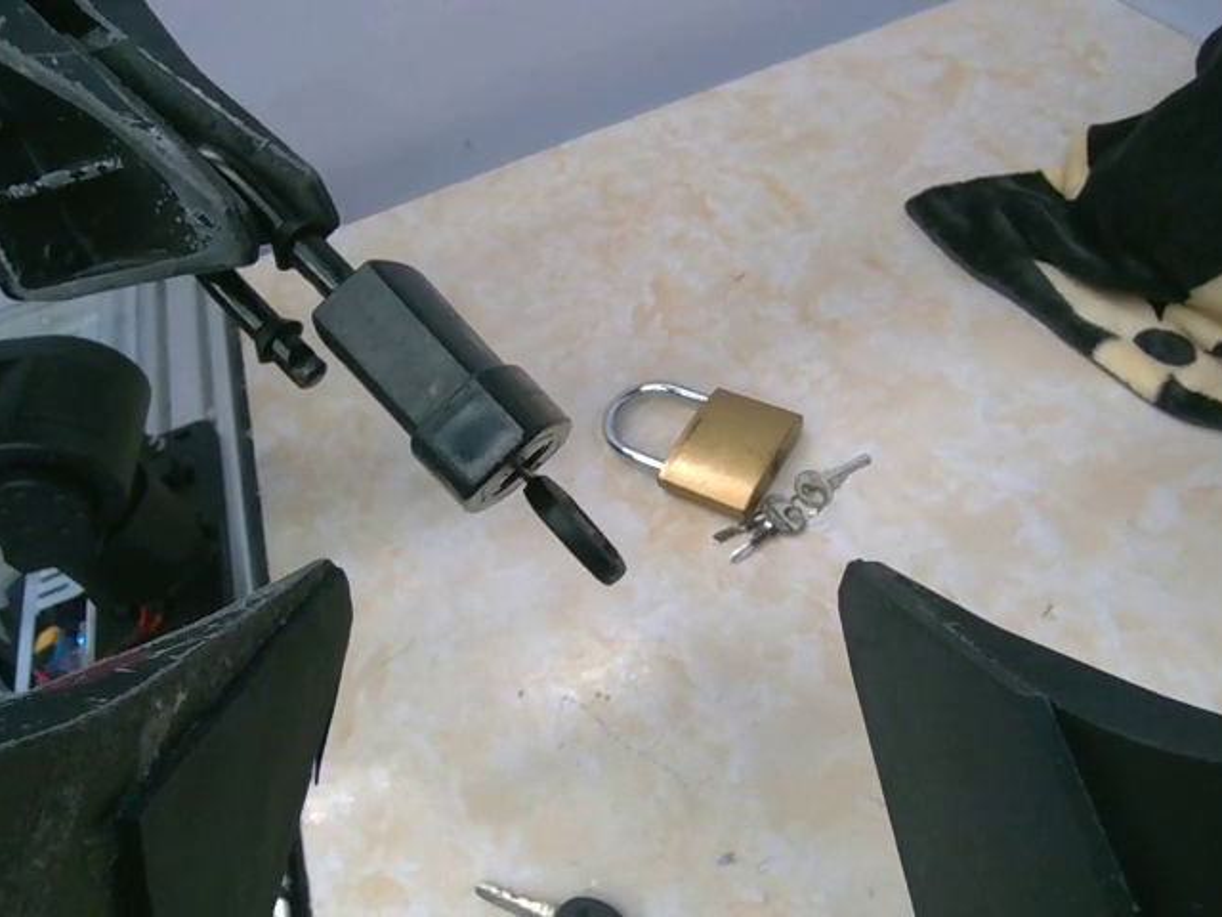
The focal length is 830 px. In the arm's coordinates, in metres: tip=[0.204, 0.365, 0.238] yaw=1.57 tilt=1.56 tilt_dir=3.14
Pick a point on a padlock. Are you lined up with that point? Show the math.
Padlock: pixel (726, 457)
Going straight down, the gripper lands at: (688, 878)
Error right in the picture ≈ 0.032 m
Error up in the picture ≈ 0.187 m
Picture right, in the arm's axes = (cos(yaw), sin(yaw)) = (cos(1.57), sin(1.57)) = (0.001, 1.000)
Picture up, in the arm's axes = (-sin(yaw), cos(yaw)) = (-1.000, 0.001)
Move = error right · picture right + error up · picture up = 0.032 · (0.001, 1.000) + 0.187 · (-1.000, 0.001) = (-0.187, 0.032) m
Target = tip + move = (0.204, 0.365) + (-0.187, 0.032) = (0.017, 0.397) m
Distance to move = √((-0.187)² + 0.032²) = 0.190 m
Lined up (within 0.02 m)? 0.190 ≥ 0.02, so no
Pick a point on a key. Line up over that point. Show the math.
Key: pixel (816, 486)
Going straight down, the gripper lands at: (688, 878)
Error right in the picture ≈ 0.075 m
Error up in the picture ≈ 0.174 m
Picture right, in the arm's axes = (cos(yaw), sin(yaw)) = (cos(1.57), sin(1.57)) = (0.001, 1.000)
Picture up, in the arm's axes = (-sin(yaw), cos(yaw)) = (-1.000, 0.001)
Move = error right · picture right + error up · picture up = 0.075 · (0.001, 1.000) + 0.174 · (-1.000, 0.001) = (-0.174, 0.075) m
Target = tip + move = (0.204, 0.365) + (-0.174, 0.075) = (0.030, 0.440) m
Distance to move = √((-0.174)² + 0.075²) = 0.189 m
Already lined up (within 0.02 m)? 0.189 ≥ 0.02, so no
